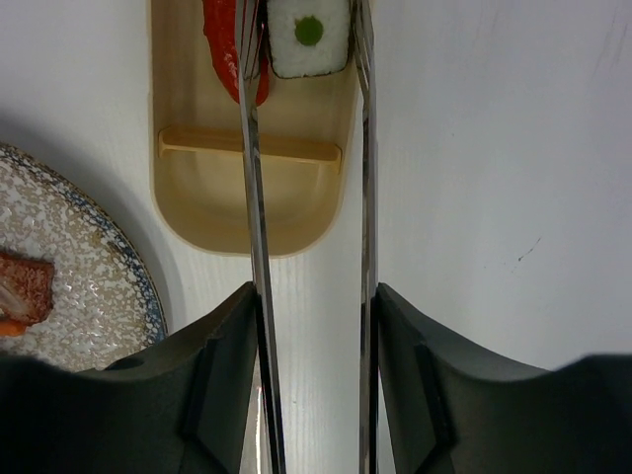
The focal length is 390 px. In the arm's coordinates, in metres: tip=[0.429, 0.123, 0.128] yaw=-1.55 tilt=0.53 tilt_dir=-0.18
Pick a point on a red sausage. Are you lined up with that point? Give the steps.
Red sausage: at (222, 40)
Spot straight below the gripper: (297, 214)
Error right in the picture ~ -0.036 m
Error up in the picture ~ 0.098 m
Picture right, in the arm's axes = (cos(yaw), sin(yaw)) = (cos(-1.55), sin(-1.55)) = (0.021, -1.000)
Picture up, in the arm's axes = (-sin(yaw), cos(yaw)) = (1.000, 0.021)
Move = error right * picture right + error up * picture up = -0.036 * (0.021, -1.000) + 0.098 * (1.000, 0.021) = (0.097, 0.038) m
New position = tip + move = (0.429, 0.123) + (0.097, 0.038) = (0.526, 0.161) m
Distance to move = sqrt(0.097**2 + 0.038**2) = 0.104 m
Lined up (within 0.02 m)? 0.104 >= 0.02, so no
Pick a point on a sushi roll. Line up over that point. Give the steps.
Sushi roll: at (309, 35)
Spot straight below the gripper: (297, 214)
Error right in the picture ~ 0.006 m
Error up in the picture ~ 0.099 m
Picture right, in the arm's axes = (cos(yaw), sin(yaw)) = (cos(-1.55), sin(-1.55)) = (0.021, -1.000)
Picture up, in the arm's axes = (-sin(yaw), cos(yaw)) = (1.000, 0.021)
Move = error right * picture right + error up * picture up = 0.006 * (0.021, -1.000) + 0.099 * (1.000, 0.021) = (0.099, -0.004) m
New position = tip + move = (0.429, 0.123) + (0.099, -0.004) = (0.528, 0.119) m
Distance to move = sqrt(0.099**2 + (-0.004)**2) = 0.099 m
Lined up before moving (within 0.02 m)? 0.099 >= 0.02, so no
